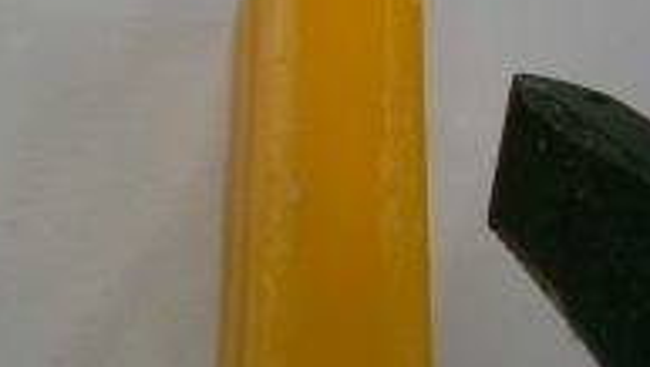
distance from camera to the block at (335, 200) - 12.4 centimetres
distance from camera to the surface at (139, 257) - 17.8 centimetres
distance from camera to the surface at (409, 176) - 12.8 centimetres
distance from camera to the surface at (456, 294) - 19.5 centimetres
distance from camera to the surface at (550, 8) - 21.7 centimetres
distance from camera to the surface at (432, 244) - 19.7 centimetres
